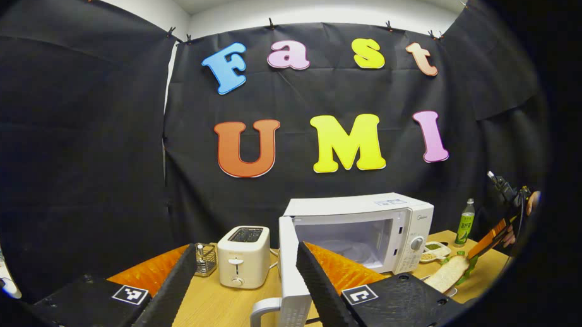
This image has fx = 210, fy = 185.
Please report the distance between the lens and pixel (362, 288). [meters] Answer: roughly 0.076 m
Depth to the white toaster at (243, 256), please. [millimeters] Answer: roughly 436 mm
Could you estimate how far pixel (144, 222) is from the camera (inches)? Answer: roughly 27.6 in
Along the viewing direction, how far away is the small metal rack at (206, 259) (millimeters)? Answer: roughly 513 mm
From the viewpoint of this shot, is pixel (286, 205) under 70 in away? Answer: yes
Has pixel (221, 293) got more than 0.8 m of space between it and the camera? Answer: no
